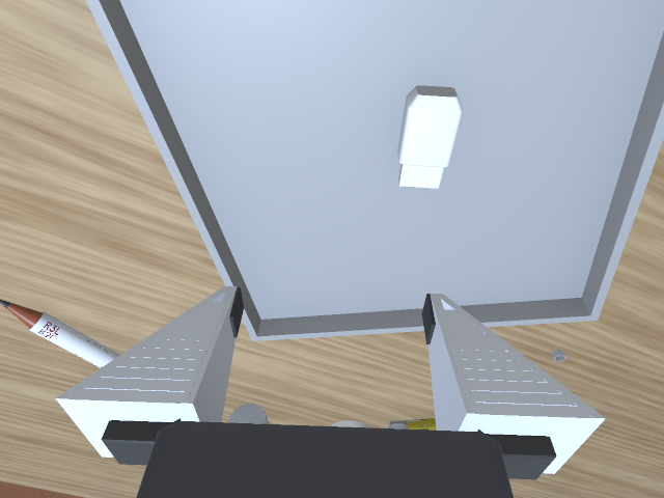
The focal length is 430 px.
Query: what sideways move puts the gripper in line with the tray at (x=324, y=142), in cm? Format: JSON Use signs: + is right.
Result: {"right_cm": -0.8}
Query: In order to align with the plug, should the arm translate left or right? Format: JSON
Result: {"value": "right"}
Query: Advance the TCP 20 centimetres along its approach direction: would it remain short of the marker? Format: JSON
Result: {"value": false}
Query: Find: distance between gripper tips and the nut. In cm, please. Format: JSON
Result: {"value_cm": 27.6}
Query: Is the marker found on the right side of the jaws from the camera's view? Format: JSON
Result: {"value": false}
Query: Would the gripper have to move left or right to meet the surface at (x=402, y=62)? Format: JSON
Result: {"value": "right"}
